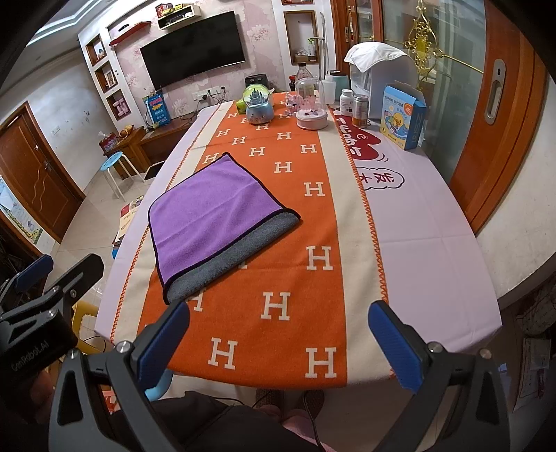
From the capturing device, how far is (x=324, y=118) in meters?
0.603

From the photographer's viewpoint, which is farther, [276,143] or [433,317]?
[276,143]

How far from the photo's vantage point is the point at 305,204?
0.438 m

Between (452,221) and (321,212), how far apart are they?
314mm

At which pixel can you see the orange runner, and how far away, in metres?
(278,243), 0.392 metres

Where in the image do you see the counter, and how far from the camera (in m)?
(434,215), 0.378 m

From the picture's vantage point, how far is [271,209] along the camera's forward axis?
437 millimetres

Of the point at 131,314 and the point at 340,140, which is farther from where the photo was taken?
the point at 340,140

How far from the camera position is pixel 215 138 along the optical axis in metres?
0.691

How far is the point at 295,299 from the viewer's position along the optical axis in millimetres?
326

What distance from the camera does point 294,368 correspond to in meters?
0.264

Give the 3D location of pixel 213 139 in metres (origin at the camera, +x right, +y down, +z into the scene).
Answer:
(-0.235, -0.357, 0.683)

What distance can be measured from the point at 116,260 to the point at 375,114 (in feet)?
3.020

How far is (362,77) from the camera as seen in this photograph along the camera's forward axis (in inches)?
22.24

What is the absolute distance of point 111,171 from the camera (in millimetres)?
2337

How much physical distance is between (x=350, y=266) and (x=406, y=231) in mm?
145

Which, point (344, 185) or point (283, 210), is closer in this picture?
point (283, 210)

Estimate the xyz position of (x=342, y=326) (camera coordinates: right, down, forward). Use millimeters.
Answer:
(95, 131, 290)

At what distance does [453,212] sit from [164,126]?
2.764 metres
